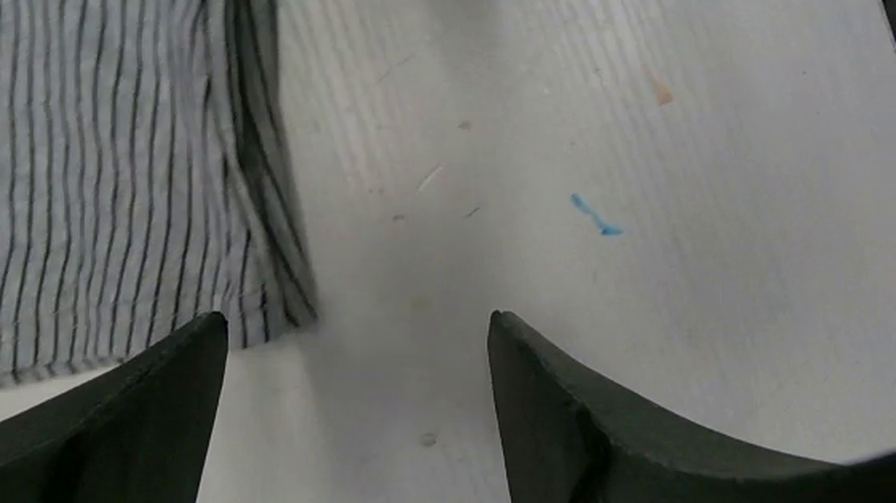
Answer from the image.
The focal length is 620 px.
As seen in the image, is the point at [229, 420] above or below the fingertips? below
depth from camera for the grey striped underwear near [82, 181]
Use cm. 19.2
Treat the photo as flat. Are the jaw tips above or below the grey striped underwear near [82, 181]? below
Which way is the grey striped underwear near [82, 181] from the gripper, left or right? left
